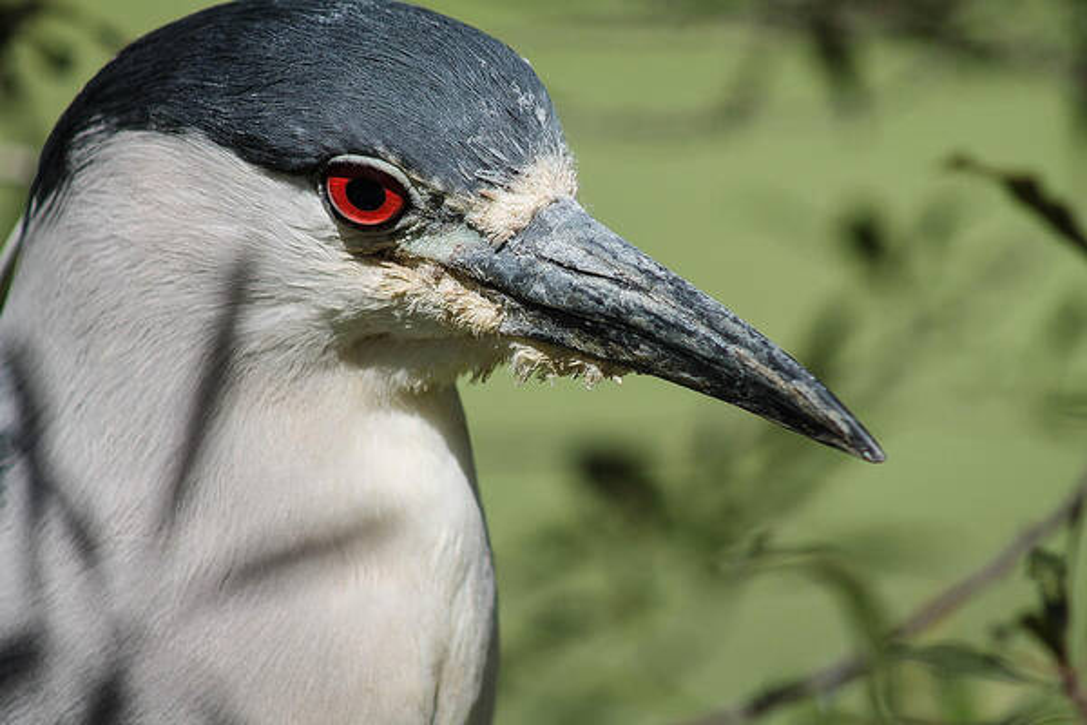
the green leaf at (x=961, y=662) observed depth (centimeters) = 47.2
